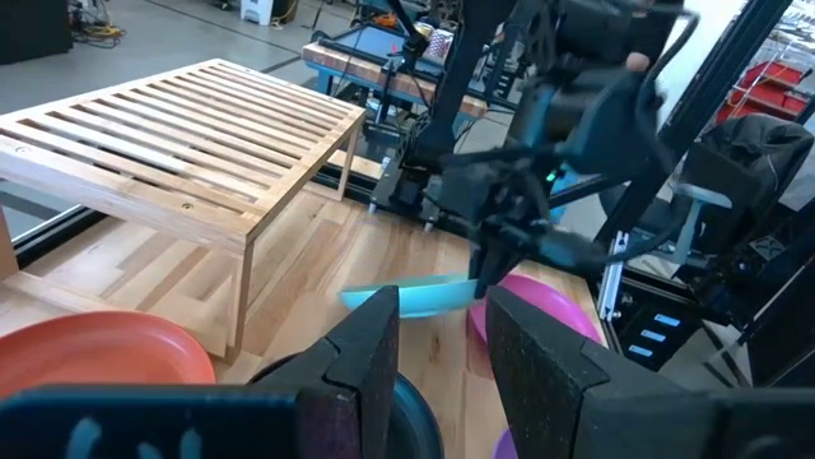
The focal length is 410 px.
[INFO] fingertip plane to the round orange-red plate at 106,348: 0.225m
[INFO] forward reach from the jaw tips to the light blue plate at 451,297: 0.257m
[INFO] the round orange-red plate at 106,348 alignment move from the gripper axis: left 0.296m / down 0.177m
[INFO] lateral gap from the gripper to the light blue plate at 451,297: right 0.029m
